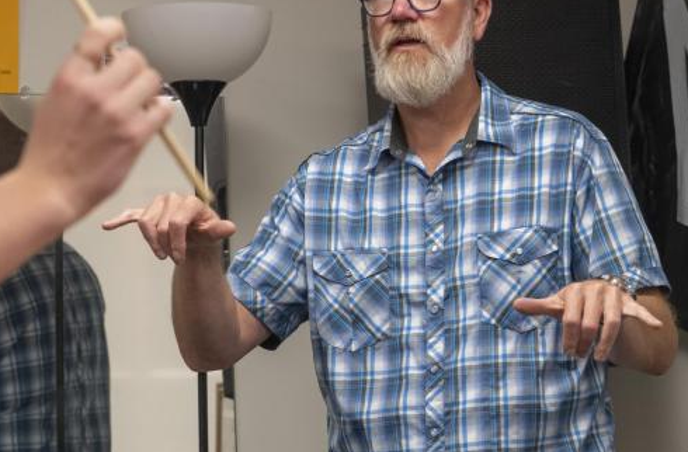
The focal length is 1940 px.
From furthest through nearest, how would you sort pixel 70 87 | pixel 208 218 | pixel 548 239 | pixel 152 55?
pixel 152 55 → pixel 548 239 → pixel 208 218 → pixel 70 87

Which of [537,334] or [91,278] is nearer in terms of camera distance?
[537,334]

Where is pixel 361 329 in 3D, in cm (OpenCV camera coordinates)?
(3, 16, 305)

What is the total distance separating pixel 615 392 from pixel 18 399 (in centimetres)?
159

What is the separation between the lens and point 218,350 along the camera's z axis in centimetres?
298

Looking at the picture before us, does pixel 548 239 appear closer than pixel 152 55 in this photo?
Yes

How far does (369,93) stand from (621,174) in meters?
1.65

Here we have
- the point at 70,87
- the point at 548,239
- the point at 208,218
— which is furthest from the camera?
the point at 548,239

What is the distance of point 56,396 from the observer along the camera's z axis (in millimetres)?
4159

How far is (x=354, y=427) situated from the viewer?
9.87 feet

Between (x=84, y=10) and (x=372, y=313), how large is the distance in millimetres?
1614

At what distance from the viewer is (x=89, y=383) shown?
430 centimetres

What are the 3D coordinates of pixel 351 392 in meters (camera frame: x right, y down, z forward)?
(0.01, 0.26, 3.02)

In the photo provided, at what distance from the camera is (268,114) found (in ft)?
15.8

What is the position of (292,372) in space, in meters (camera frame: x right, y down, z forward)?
(-0.13, 0.36, 4.77)

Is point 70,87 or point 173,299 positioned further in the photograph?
point 173,299

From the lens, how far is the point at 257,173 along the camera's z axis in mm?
4786

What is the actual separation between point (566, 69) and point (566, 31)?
0.09 m

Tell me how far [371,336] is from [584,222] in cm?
38

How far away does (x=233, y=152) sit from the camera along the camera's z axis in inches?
188

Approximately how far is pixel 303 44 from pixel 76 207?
362 cm

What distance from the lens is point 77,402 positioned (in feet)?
14.0

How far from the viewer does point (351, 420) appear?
9.87 ft
